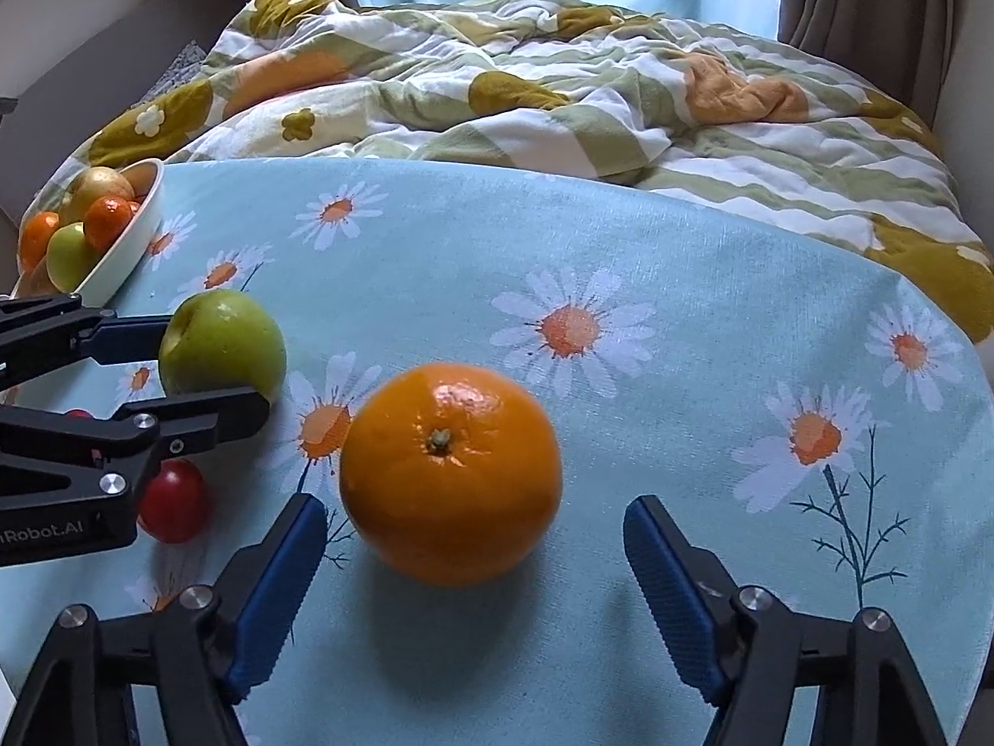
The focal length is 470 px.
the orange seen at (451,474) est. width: 5 centimeters
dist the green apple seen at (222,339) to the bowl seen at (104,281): 18 centimeters
